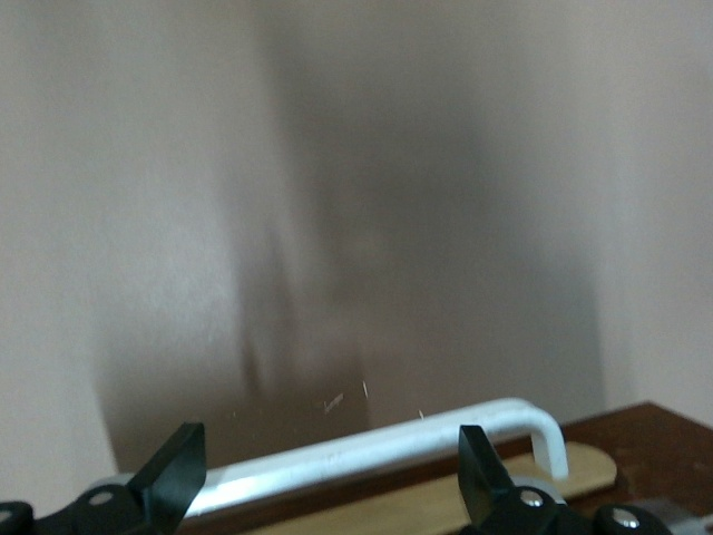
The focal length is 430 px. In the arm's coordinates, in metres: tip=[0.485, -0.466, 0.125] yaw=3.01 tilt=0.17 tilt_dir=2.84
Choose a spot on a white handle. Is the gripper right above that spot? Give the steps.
White handle: at (378, 450)
Going straight down, the gripper lands at: (311, 340)
Error right in the image ≈ 0.019 m
Error up in the image ≈ -0.011 m
Image right, in the arm's axes = (cos(yaw), sin(yaw)) = (cos(3.01), sin(3.01)) = (-0.991, 0.131)
Image up, in the arm's axes = (-sin(yaw), cos(yaw)) = (-0.131, -0.991)
Move = error right × image right + error up × image up = 0.019 × (-0.991, 0.131) + (-0.011) × (-0.131, -0.991) = (-0.017, 0.013) m
Target = tip + move = (0.485, -0.466) + (-0.017, 0.013) = (0.468, -0.453) m
Distance to move = √((-0.017)² + 0.013²) = 0.021 m
Lined up (within 0.02 m)? 0.021 ≥ 0.02, so no
